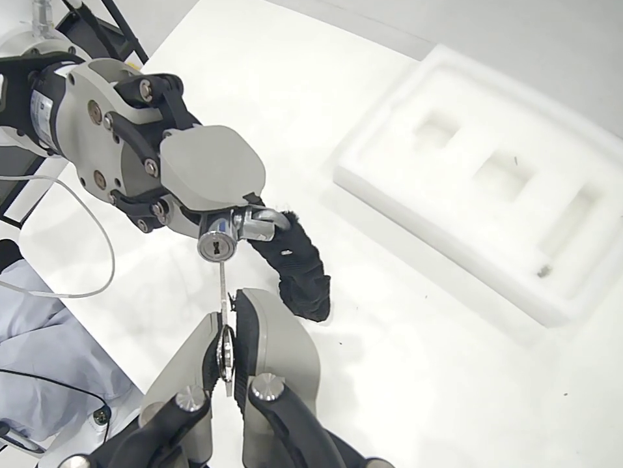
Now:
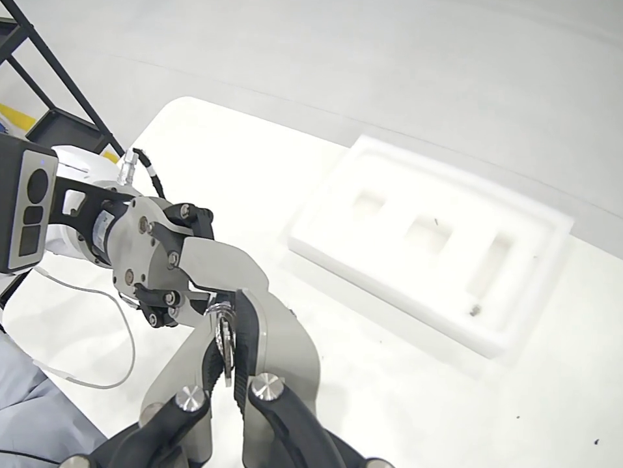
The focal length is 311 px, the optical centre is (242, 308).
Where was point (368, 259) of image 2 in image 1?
[427, 199]
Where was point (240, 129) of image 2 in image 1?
[287, 31]
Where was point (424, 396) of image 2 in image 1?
[466, 361]
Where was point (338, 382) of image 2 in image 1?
[372, 338]
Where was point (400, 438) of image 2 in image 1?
[432, 402]
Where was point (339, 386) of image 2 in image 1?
[371, 343]
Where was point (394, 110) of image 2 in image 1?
[464, 31]
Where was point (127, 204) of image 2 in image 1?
moved
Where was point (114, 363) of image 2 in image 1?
[133, 295]
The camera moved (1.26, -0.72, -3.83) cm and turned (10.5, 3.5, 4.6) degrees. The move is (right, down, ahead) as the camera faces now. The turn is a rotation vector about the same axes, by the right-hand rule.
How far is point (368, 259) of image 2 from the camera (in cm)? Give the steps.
Match in image 1: (427, 199)
Lens distortion: too large to triangulate
Estimated depth ≈ 42.2 cm
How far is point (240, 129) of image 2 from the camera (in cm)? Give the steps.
Match in image 1: (287, 31)
Lens distortion: too large to triangulate
Estimated depth ≈ 57.9 cm
